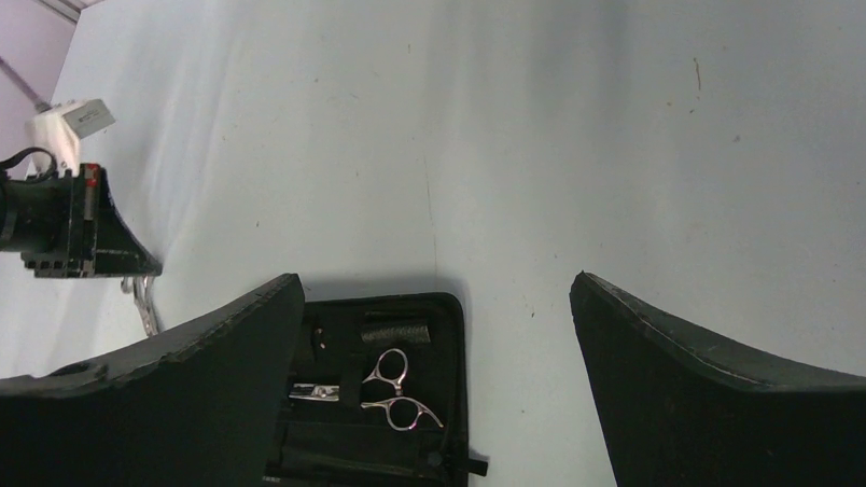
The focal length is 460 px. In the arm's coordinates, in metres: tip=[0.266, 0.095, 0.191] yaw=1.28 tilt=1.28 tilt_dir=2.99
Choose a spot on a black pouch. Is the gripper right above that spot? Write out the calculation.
Black pouch: at (337, 444)
Spot straight below the gripper: (554, 344)
Offset right in the picture ~ -0.158 m
Offset up in the picture ~ -0.063 m
Picture right, in the arm's axes = (cos(yaw), sin(yaw)) = (cos(1.28), sin(1.28)) = (0.287, 0.958)
Picture up, in the arm's axes = (-sin(yaw), cos(yaw)) = (-0.958, 0.287)
Move = offset right * picture right + offset up * picture up = -0.158 * (0.287, 0.958) + (-0.063) * (-0.958, 0.287) = (0.015, -0.169) m
New position = tip + move = (0.266, 0.095) + (0.015, -0.169) = (0.281, -0.074) m
Distance to move = sqrt(0.015**2 + (-0.169)**2) = 0.170 m
Lined up (within 0.02 m)? 0.170 >= 0.02, so no
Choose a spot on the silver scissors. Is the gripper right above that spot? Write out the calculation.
Silver scissors: at (311, 392)
Spot straight below the gripper: (554, 344)
Offset right in the picture ~ -0.181 m
Offset up in the picture ~ -0.028 m
Picture right, in the arm's axes = (cos(yaw), sin(yaw)) = (cos(1.28), sin(1.28)) = (0.287, 0.958)
Picture up, in the arm's axes = (-sin(yaw), cos(yaw)) = (-0.958, 0.287)
Move = offset right * picture right + offset up * picture up = -0.181 * (0.287, 0.958) + (-0.028) * (-0.958, 0.287) = (-0.025, -0.181) m
New position = tip + move = (0.266, 0.095) + (-0.025, -0.181) = (0.241, -0.086) m
Distance to move = sqrt((-0.025)**2 + (-0.181)**2) = 0.183 m
Lined up (within 0.02 m)? 0.183 >= 0.02, so no
